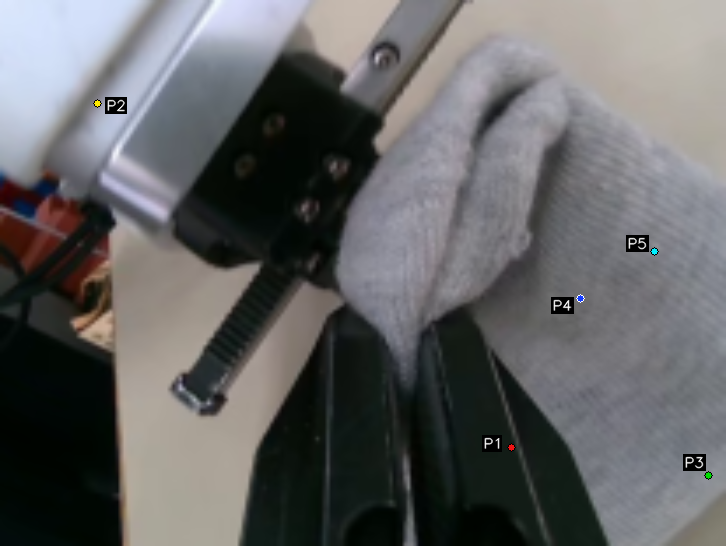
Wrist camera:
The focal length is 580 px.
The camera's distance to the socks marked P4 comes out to 9.1 cm.
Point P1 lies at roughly 6.3 cm from the camera.
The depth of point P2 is 7.9 cm.
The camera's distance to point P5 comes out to 8.3 cm.
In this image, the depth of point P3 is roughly 8.7 cm.
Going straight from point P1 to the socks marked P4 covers 3.7 cm.
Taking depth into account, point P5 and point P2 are 8.2 cm apart.
